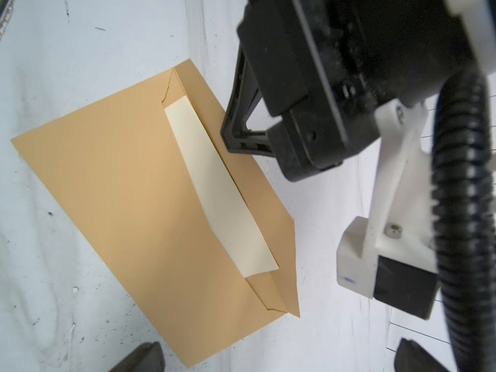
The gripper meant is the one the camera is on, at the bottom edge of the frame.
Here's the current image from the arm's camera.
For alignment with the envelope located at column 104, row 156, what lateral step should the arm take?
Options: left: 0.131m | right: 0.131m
left: 0.131m

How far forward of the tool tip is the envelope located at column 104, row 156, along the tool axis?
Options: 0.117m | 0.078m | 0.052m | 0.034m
0.117m

